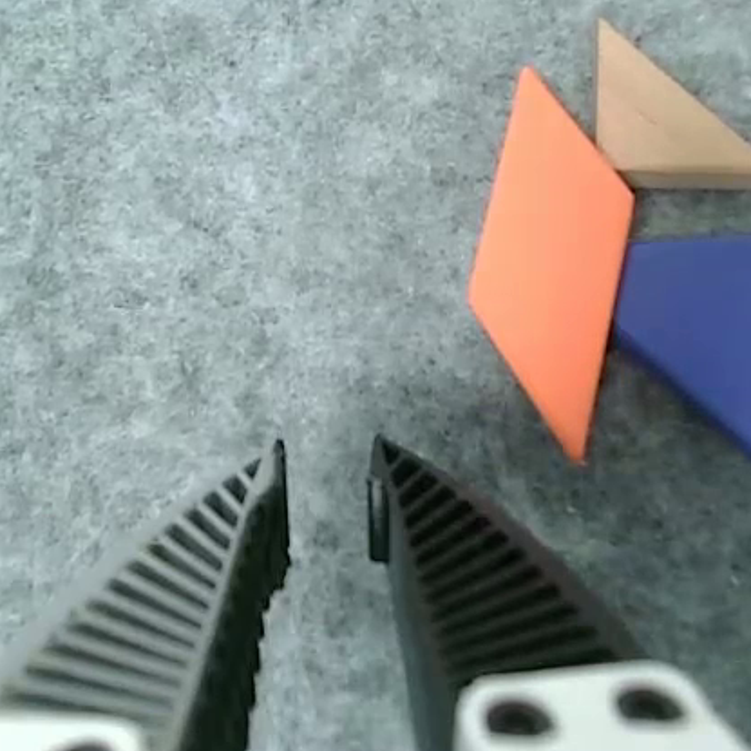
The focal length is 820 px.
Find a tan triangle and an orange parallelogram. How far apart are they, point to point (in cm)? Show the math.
Tan triangle: pixel (675, 131), depth ≈ 14.8 cm
Orange parallelogram: pixel (551, 257), depth ≈ 14.9 cm
Gap across the image ≈ 3.2 cm
Depth gap = 14.9 - 14.8 = 0.1 cm
Total distance = √(gap across the image² + depth gap²) = √(3.2² + 0.1²) = 3.2 cm
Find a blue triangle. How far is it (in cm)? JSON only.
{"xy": [730, 350], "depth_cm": 13.9}
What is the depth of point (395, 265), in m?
0.161
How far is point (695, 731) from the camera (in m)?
0.071
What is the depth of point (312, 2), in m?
0.179
